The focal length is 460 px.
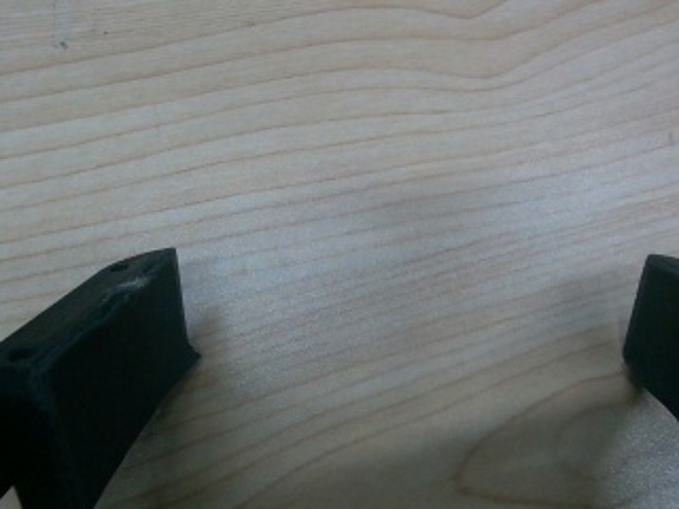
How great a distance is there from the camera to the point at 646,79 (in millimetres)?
125

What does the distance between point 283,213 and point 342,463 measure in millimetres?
57

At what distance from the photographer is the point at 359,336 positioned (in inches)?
3.89

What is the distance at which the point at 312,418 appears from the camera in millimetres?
93

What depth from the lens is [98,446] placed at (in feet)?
0.211

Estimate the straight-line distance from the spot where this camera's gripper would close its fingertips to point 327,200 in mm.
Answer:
28

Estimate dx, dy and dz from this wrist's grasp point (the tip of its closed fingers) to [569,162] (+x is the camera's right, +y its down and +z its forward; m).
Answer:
(0.043, -0.031, 0.002)

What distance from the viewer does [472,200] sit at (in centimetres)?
11.1

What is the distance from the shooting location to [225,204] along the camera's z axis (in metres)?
0.114

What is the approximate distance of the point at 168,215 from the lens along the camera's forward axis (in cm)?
11.3

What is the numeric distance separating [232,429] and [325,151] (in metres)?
0.069

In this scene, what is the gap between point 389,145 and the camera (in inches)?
4.68

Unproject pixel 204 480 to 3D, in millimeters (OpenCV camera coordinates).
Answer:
(-26, 43, 89)

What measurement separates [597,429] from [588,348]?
0.016 meters

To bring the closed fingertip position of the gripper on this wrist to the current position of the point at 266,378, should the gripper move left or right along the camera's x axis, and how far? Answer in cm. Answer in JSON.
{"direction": "left", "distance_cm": 3.1}

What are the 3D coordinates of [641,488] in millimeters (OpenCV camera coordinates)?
(57, 44, 83)

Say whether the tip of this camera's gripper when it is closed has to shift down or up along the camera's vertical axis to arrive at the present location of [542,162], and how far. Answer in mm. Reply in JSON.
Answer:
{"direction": "up", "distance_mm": 31}

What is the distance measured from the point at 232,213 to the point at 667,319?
9.2 cm

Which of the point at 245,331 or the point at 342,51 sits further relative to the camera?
the point at 342,51

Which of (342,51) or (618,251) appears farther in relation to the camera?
(342,51)

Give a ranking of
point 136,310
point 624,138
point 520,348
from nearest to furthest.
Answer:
point 136,310, point 520,348, point 624,138

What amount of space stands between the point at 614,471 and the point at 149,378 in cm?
8.6

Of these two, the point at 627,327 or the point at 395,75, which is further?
the point at 395,75

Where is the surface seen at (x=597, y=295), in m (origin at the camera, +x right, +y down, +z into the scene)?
(0.058, 0.009, 0.100)

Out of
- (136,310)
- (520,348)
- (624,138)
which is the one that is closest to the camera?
(136,310)

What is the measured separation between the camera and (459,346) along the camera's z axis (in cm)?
9.7

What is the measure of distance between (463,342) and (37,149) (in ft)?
0.384
